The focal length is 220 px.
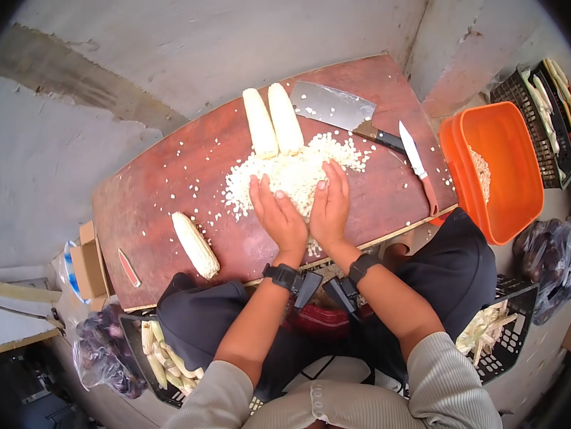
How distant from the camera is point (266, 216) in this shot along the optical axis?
37.1 cm

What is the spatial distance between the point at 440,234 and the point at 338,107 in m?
0.329

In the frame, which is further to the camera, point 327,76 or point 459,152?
point 327,76

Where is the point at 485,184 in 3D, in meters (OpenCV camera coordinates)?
(0.688, -0.105, 0.504)

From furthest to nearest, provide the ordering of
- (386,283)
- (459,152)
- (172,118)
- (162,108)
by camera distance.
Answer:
(172,118) → (162,108) → (459,152) → (386,283)

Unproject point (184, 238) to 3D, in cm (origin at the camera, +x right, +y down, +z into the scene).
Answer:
(-20.6, 4.8, 41.5)

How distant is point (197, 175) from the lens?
45.0cm

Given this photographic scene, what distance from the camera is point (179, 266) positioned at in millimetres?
469

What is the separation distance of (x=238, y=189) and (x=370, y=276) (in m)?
0.297

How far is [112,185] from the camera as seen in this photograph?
0.488m

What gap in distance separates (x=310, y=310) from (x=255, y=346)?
269 mm

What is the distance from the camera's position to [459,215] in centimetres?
31.5

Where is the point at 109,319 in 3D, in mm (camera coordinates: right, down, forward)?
(-843, 506, 701)

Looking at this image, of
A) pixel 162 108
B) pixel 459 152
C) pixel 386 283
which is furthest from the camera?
pixel 162 108

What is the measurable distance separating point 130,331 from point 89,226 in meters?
0.472

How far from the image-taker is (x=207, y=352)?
0.278 metres

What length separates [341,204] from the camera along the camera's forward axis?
13.84 inches

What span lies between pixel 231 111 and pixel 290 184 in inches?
8.76

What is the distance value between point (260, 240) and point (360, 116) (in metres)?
0.331

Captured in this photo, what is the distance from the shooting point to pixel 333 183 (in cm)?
35.5

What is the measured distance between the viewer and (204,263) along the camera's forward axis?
0.406 m

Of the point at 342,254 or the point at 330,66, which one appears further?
the point at 330,66
